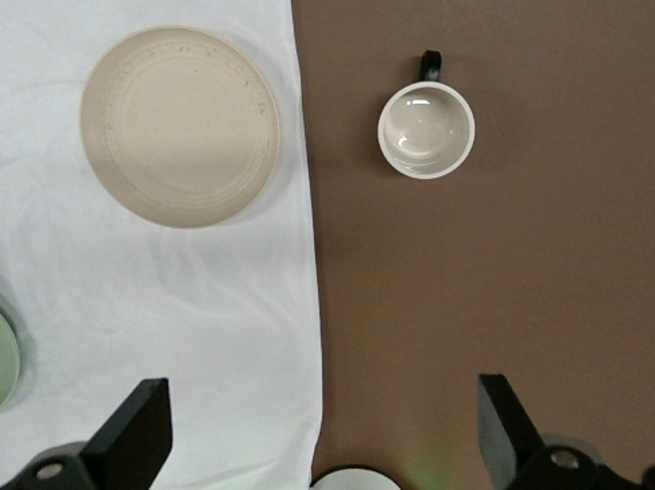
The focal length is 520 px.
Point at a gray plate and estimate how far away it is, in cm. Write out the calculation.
Location: (182, 125)
Edge pixels: (106, 53), (253, 200)
Apparent size = √((253 − 106)² + (200 − 53)²) = 208 px
True size ≈ 22.3 cm
Depth = focal length × true size / apparent size = 520 × 22.3 / 208 = 55.8 cm
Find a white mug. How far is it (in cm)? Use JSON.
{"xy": [426, 131], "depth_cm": 58.5}
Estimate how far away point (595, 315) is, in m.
0.63
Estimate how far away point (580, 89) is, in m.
0.57
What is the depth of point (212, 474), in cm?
69.7
